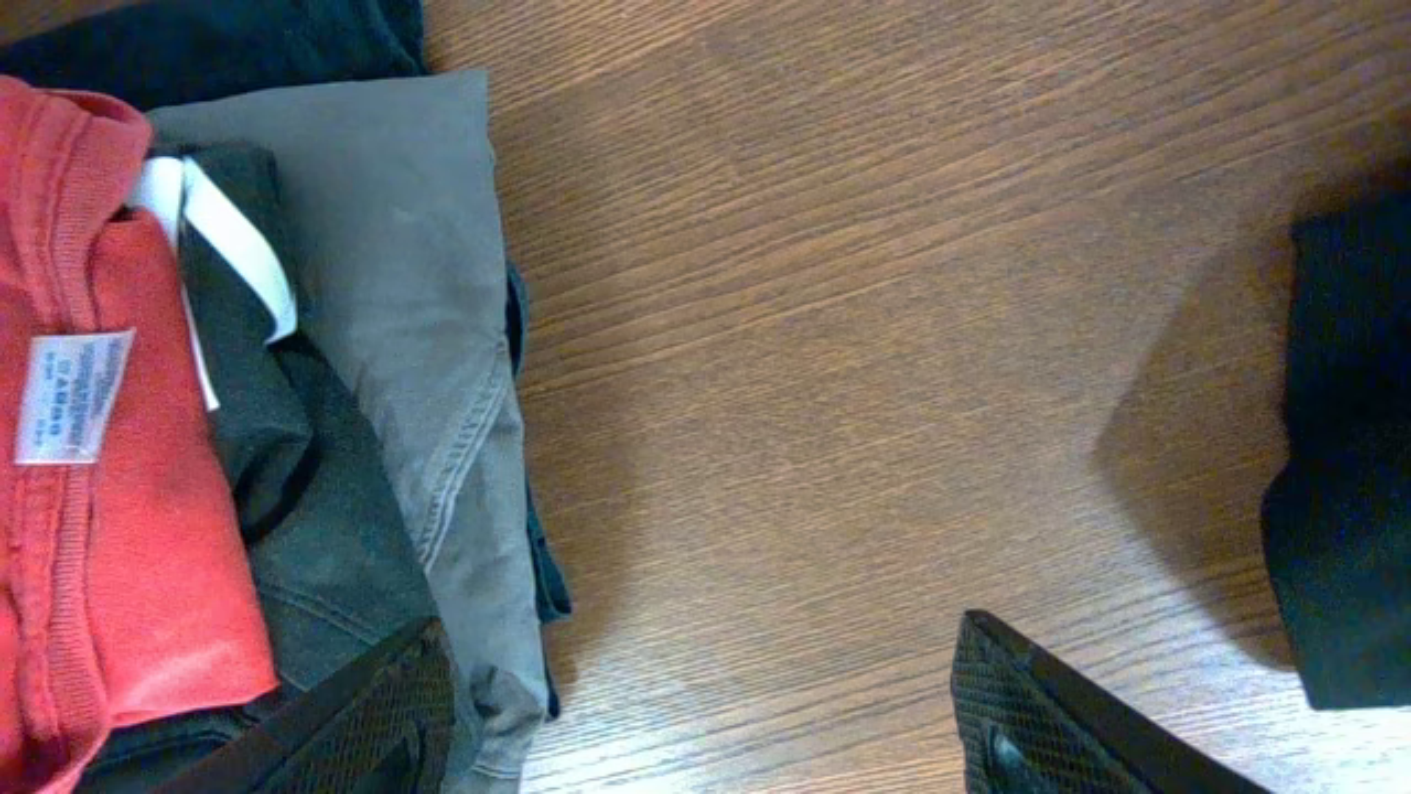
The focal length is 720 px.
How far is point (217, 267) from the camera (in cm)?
19.2
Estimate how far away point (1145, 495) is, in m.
0.245
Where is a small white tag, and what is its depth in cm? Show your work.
Position in the image: (76, 362)
Endpoints: (62, 463), (83, 335)
Apparent size = √((83 − 62)² + (463 − 335)²) = 130 px
True size ≈ 3.4 cm
Distance from the camera = focal length × true size ÷ apparent size = 720 × 3.4 ÷ 130 = 18.8 cm
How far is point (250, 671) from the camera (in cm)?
19.9
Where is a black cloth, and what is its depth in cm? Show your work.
Position in the image: (1339, 492)
Endpoints: (1337, 215), (1337, 706)
Apparent size = 706 − 215 = 491 px
True size ≈ 15.3 cm
Distance from the camera = focal length × true size ÷ apparent size = 720 × 15.3 ÷ 491 = 22.4 cm
